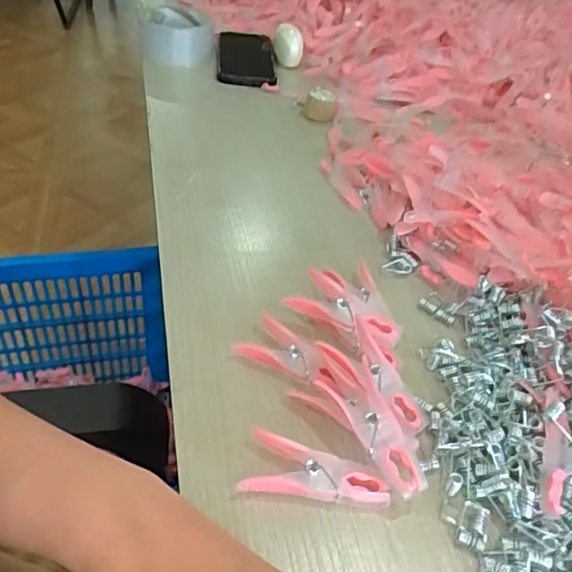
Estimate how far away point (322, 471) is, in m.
0.285
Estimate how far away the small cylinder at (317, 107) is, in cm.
58.8
